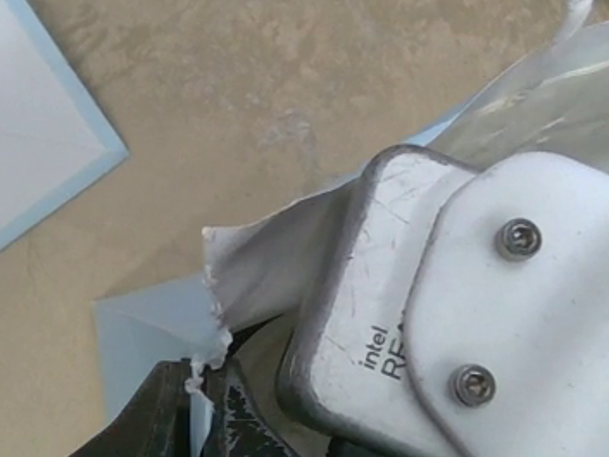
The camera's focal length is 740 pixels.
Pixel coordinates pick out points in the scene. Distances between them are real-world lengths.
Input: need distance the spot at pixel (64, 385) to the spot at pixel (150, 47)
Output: 174 mm
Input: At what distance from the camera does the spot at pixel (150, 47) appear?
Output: 376 mm
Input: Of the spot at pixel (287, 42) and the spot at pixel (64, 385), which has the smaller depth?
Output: The spot at pixel (64, 385)
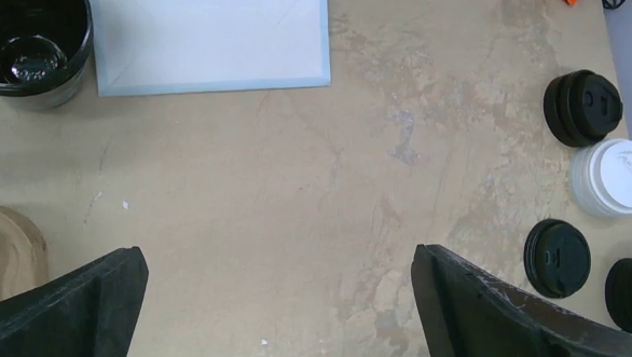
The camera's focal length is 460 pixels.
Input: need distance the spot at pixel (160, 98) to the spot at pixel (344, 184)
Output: 185 mm
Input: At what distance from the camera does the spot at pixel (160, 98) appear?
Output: 389 mm
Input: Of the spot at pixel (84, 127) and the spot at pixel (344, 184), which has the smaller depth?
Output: The spot at pixel (84, 127)
